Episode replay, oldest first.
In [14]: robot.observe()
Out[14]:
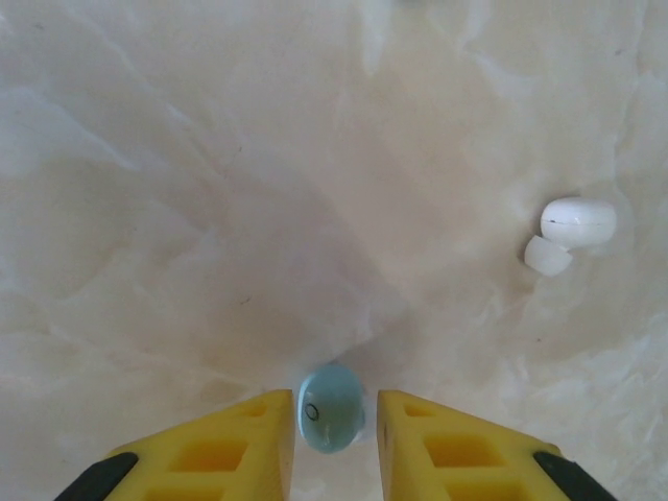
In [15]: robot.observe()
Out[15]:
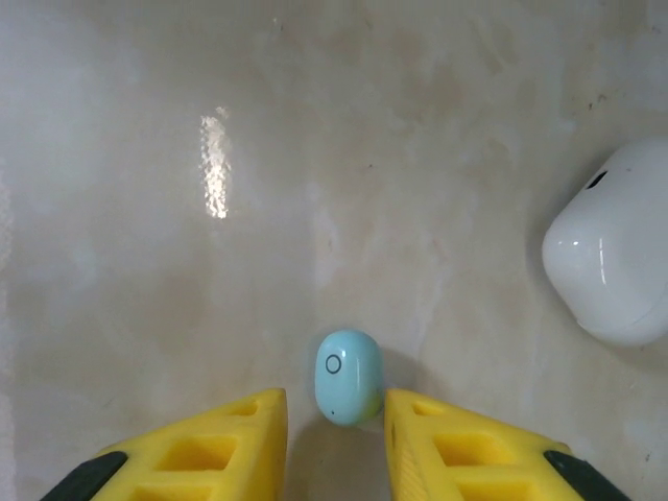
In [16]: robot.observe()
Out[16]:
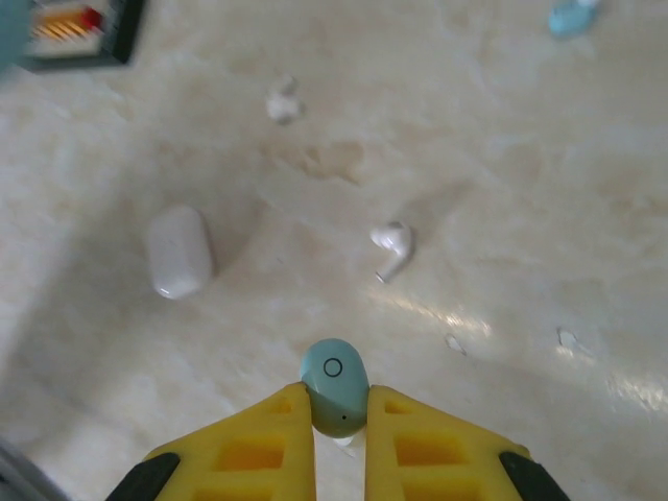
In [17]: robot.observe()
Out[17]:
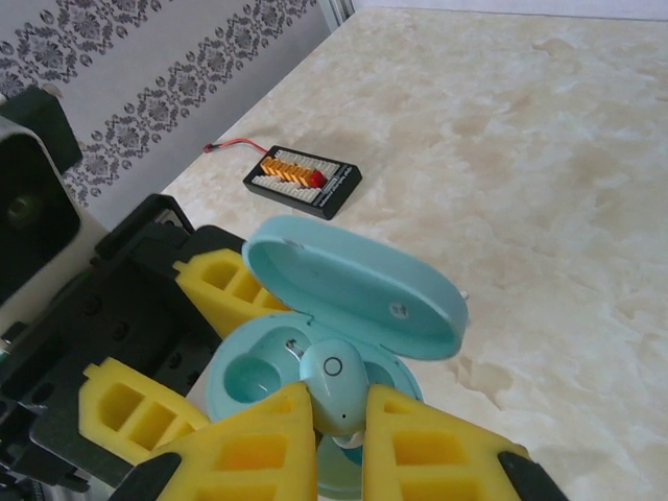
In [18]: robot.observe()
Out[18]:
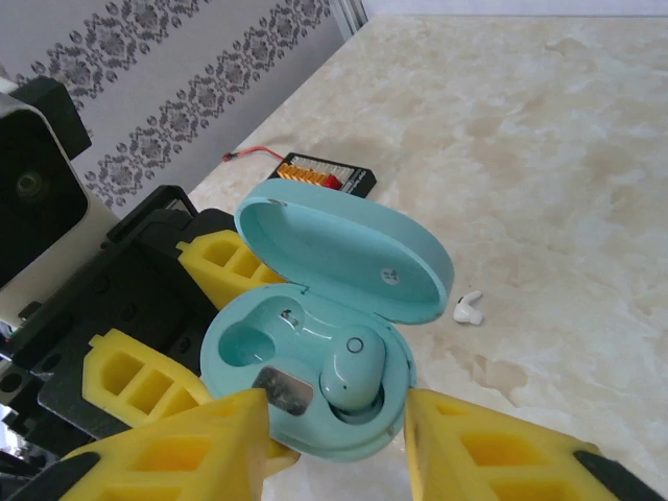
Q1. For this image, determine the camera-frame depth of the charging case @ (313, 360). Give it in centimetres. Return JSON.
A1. {"estimate_cm": 10.6}

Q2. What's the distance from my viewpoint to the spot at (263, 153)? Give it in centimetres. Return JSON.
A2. {"estimate_cm": 61.0}

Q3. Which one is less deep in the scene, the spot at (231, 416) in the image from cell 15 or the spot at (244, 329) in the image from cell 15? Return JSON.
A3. {"estimate": "spot at (231, 416) in the image from cell 15"}

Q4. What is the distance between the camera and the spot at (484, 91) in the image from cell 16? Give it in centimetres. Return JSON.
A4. {"estimate_cm": 22.5}

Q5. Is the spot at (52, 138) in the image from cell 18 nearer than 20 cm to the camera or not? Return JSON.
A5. {"estimate": true}

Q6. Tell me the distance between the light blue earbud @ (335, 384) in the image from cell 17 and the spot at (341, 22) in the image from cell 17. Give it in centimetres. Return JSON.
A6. {"estimate_cm": 79.1}

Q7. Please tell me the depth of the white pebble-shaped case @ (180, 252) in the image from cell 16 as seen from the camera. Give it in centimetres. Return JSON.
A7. {"estimate_cm": 26.5}

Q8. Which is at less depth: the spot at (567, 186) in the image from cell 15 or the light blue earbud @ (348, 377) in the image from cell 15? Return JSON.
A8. {"estimate": "light blue earbud @ (348, 377) in the image from cell 15"}

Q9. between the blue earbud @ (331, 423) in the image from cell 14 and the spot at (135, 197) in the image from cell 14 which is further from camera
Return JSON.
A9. {"estimate": "blue earbud @ (331, 423) in the image from cell 14"}

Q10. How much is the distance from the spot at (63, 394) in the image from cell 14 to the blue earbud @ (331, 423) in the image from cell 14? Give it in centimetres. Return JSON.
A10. {"estimate_cm": 5.7}

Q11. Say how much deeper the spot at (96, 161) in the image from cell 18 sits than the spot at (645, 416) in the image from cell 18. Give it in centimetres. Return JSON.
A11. {"estimate_cm": 33.6}

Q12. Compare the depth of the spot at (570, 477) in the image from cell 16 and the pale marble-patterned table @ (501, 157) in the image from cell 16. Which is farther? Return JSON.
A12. {"estimate": "pale marble-patterned table @ (501, 157) in the image from cell 16"}

